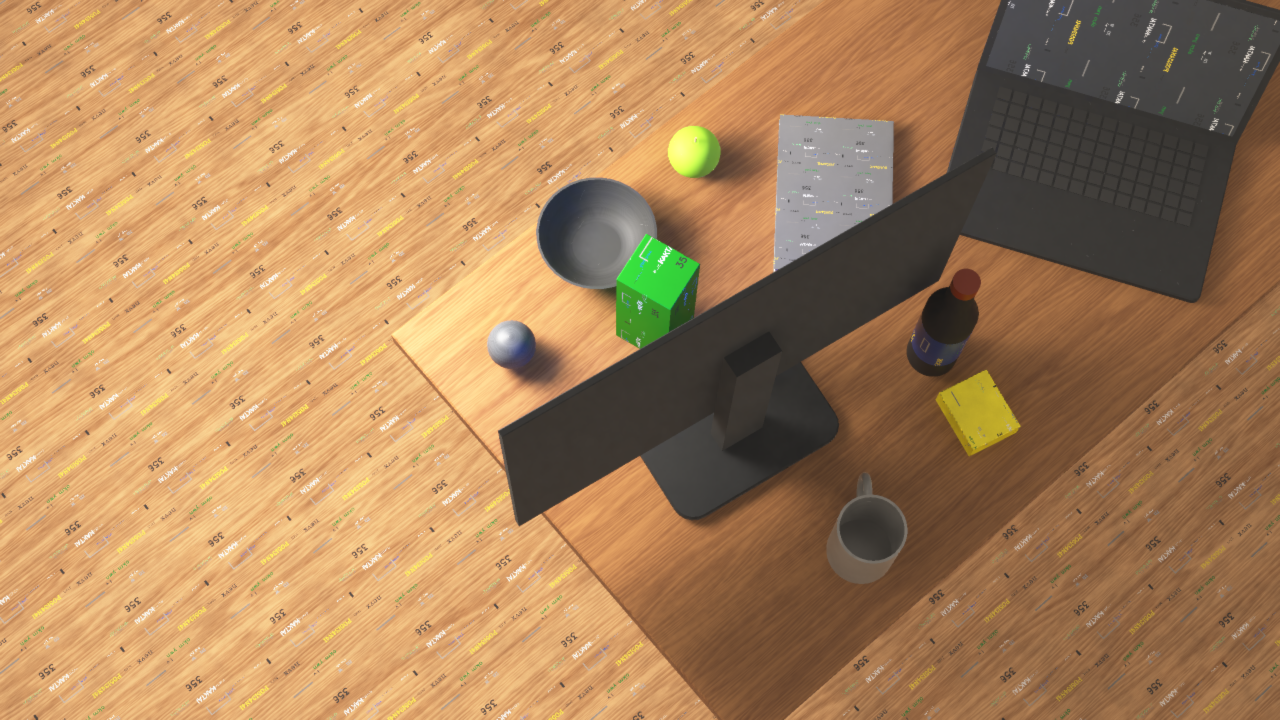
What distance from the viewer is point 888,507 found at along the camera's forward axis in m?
2.08

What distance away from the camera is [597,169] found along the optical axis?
10.483ft

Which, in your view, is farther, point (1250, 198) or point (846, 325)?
point (1250, 198)

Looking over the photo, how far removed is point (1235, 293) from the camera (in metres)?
2.26

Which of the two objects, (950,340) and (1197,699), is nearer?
(950,340)

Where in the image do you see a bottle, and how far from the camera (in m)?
(945,325), 2.074 m

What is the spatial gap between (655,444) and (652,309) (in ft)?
0.49

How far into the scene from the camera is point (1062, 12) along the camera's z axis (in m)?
2.24

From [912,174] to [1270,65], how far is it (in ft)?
1.42

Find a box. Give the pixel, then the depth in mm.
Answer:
(977, 412), 2175 mm

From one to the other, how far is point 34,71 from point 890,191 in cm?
167.5

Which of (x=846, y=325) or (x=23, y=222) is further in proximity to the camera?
(x=23, y=222)

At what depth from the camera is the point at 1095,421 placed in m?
2.20

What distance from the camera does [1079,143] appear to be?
230.4 cm

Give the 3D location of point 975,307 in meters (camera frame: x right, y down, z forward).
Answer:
(0.368, -0.058, 2.076)

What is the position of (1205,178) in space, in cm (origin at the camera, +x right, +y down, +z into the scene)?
(68.6, -22.0, 229.2)

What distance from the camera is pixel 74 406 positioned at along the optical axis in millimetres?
3047

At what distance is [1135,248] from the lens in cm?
226.1

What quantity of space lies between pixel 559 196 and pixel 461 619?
36.99 inches
